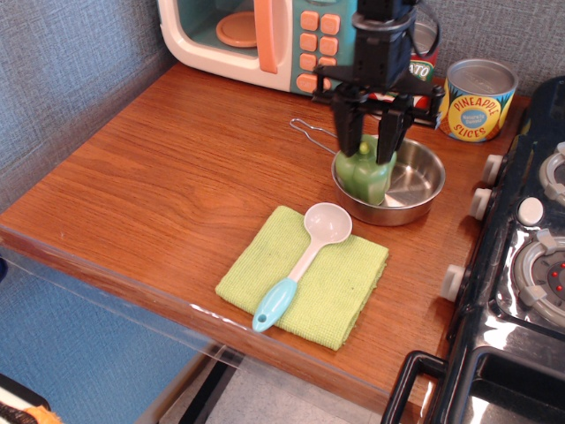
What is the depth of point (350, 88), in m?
0.410
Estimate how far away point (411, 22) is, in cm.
38.6
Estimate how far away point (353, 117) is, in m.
0.423
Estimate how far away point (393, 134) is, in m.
0.401
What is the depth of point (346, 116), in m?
0.413
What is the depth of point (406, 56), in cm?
40.0
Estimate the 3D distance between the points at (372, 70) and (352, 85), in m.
0.033
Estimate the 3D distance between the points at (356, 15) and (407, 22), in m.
0.035
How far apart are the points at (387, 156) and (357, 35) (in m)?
0.096
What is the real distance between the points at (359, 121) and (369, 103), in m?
0.031
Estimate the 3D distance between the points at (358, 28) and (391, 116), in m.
0.068
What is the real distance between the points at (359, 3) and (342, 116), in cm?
8.7
